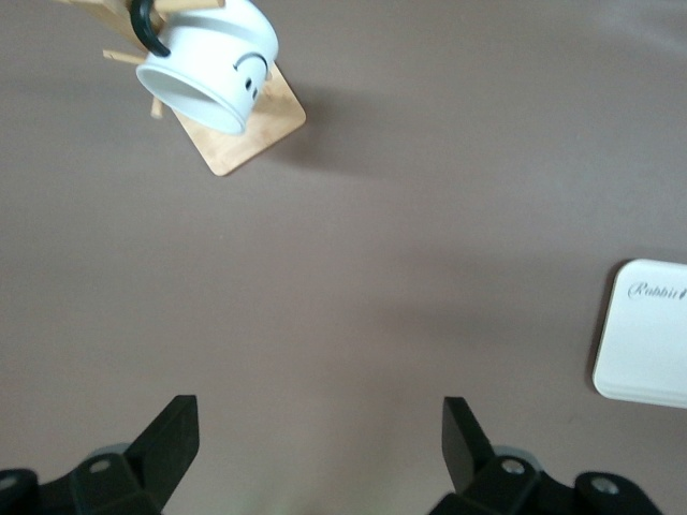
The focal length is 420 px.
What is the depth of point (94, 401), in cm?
67.7
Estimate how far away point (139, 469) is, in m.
0.113
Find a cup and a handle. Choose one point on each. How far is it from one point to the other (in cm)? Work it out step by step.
Cup: at (210, 58), depth ≈ 32.0 cm
Handle: at (146, 34), depth ≈ 30.7 cm
Offset in the image plane ≈ 4.5 cm
Depth offset = 32.0 − 30.7 = 1.3 cm
Distance = √(offset in the image plane² + depth offset²) = √(4.5² + 1.3²) = 4.7 cm
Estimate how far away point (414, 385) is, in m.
0.660
